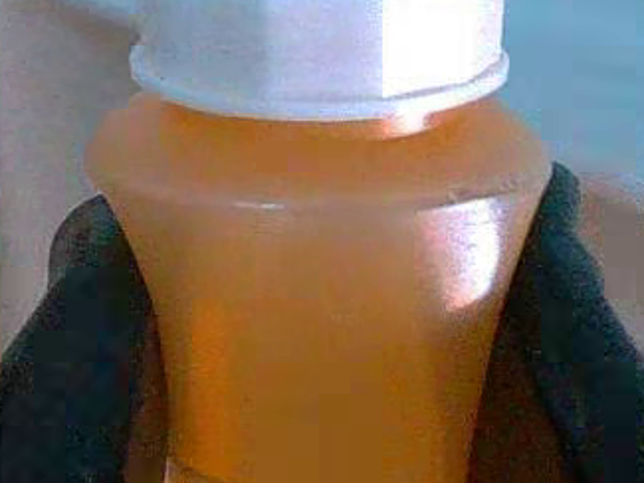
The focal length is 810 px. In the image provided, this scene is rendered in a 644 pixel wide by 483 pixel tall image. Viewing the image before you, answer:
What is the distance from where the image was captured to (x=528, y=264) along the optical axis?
0.073 metres

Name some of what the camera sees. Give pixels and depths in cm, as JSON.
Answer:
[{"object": "orange squeeze bottle", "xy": [316, 305], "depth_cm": 6.7}]

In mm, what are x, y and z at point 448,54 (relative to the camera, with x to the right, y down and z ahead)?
(10, -15, 66)

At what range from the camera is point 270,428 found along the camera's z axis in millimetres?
75

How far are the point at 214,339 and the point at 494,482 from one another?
2.9cm

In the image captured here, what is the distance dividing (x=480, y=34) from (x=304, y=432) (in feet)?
0.127

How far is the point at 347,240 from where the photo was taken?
0.211 feet

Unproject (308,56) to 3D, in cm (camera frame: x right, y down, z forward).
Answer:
(-0.1, -1.4, 6.2)

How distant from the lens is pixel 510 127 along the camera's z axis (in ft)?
0.249

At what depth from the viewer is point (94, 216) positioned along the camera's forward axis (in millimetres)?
76

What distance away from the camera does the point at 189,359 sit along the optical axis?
0.074 m

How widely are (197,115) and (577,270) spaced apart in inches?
1.42

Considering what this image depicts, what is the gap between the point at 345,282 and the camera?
0.066 metres

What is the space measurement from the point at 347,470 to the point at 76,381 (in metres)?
0.029

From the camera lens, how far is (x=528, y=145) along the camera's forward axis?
0.075 m
